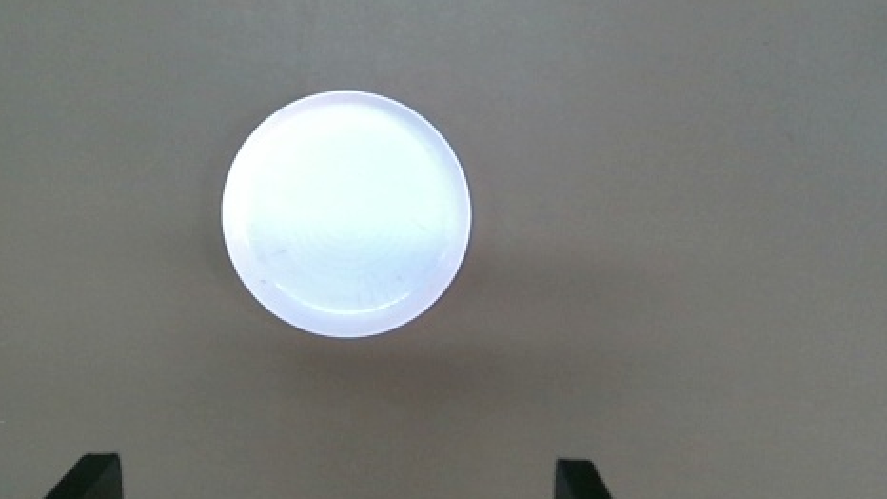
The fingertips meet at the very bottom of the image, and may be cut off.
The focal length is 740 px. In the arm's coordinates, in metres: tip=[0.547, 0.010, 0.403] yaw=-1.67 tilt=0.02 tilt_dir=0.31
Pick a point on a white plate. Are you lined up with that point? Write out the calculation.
White plate: pixel (347, 210)
Going straight down, the gripper lands at: (378, 236)
Gap right in the picture ~ -0.024 m
Gap up in the picture ~ 0.021 m
Picture right, in the arm's axes = (cos(yaw), sin(yaw)) = (cos(-1.67), sin(-1.67)) = (-0.099, -0.995)
Picture up, in the arm's axes = (-sin(yaw), cos(yaw)) = (0.995, -0.099)
Move = gap right * picture right + gap up * picture up = -0.024 * (-0.099, -0.995) + 0.021 * (0.995, -0.099) = (0.023, 0.022) m
Goal = tip + move = (0.547, 0.010) + (0.023, 0.022) = (0.570, 0.032) m
Distance to move = sqrt(0.023**2 + 0.022**2) = 0.032 m
Lined up (within 0.02 m)? 0.032 >= 0.02, so no
